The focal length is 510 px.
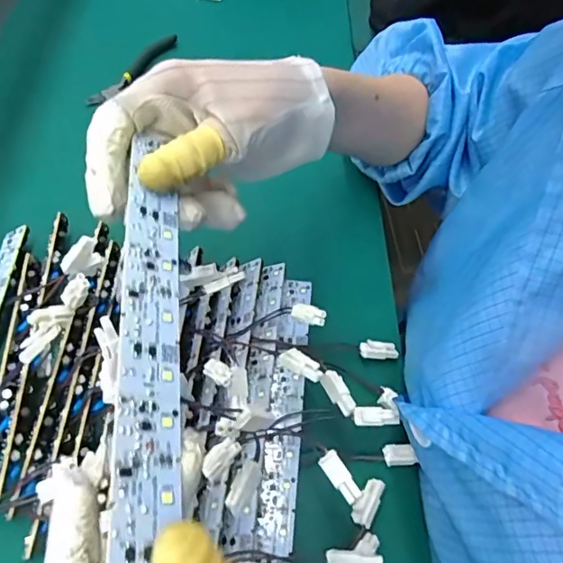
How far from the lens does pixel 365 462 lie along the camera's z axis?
1.057ft

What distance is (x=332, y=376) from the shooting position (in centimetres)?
31.0

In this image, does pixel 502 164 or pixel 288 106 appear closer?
pixel 288 106

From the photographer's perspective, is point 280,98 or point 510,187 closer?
point 280,98

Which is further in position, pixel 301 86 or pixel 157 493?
pixel 301 86

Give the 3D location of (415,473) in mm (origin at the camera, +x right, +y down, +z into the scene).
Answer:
(80, 115, 323)

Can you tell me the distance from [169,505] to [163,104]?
6.80 inches

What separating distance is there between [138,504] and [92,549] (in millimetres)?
17

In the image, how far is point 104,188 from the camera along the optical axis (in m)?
0.218

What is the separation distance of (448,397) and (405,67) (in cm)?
26.7

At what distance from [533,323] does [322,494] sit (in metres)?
0.162

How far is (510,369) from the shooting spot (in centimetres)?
22.6

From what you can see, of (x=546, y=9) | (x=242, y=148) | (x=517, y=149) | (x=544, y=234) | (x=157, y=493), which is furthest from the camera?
(x=546, y=9)

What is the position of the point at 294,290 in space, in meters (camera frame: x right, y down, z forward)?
(0.008, 0.005, 0.369)

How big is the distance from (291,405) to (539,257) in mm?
171

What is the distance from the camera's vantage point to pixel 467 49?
391mm

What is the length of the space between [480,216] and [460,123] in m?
0.074

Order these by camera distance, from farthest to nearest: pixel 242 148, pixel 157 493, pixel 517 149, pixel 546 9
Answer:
pixel 546 9 → pixel 517 149 → pixel 242 148 → pixel 157 493

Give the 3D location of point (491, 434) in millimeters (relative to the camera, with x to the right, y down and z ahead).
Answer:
(83, 61, 216)

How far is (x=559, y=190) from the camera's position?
0.210 metres

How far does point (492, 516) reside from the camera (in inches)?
8.82

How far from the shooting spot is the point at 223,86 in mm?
240

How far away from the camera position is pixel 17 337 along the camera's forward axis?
12.49 inches
